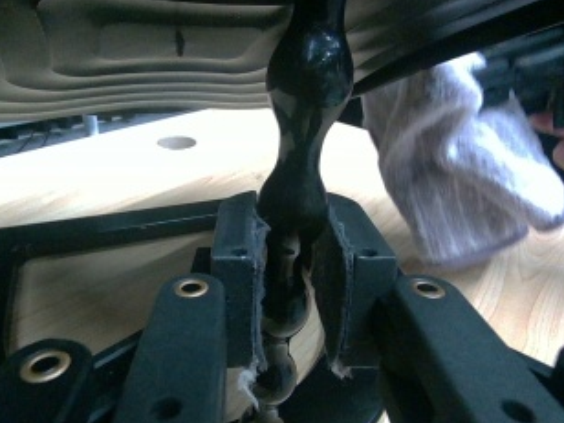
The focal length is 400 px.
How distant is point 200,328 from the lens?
6.1 cm

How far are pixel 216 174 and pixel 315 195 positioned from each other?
1.112 ft

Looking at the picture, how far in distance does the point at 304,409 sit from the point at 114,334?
114 millimetres

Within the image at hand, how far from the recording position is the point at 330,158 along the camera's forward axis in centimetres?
49.6

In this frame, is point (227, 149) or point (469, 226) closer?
point (469, 226)

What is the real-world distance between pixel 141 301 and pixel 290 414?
0.386 feet

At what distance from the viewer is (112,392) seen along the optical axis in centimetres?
6.0

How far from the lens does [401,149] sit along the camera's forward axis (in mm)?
260

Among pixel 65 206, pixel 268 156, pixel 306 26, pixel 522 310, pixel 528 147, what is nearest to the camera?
pixel 306 26

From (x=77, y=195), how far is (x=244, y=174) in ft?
0.549

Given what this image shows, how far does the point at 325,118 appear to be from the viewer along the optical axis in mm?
82

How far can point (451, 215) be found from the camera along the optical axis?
26.4 cm

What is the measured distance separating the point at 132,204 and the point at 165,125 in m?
0.231

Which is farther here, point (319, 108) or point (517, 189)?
point (517, 189)

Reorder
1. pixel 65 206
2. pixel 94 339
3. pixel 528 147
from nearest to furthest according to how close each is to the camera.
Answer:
pixel 94 339
pixel 528 147
pixel 65 206

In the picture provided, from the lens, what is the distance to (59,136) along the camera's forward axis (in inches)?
76.05

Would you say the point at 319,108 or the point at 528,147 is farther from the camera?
the point at 528,147

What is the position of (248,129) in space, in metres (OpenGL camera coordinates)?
(-0.049, 0.117, -0.565)

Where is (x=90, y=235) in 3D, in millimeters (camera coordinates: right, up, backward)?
(-143, -18, -285)

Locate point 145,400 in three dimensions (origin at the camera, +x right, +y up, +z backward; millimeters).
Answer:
(-17, -24, -48)

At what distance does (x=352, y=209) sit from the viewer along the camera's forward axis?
97 mm

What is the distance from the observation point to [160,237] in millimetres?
311

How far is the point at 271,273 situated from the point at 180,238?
0.746 feet
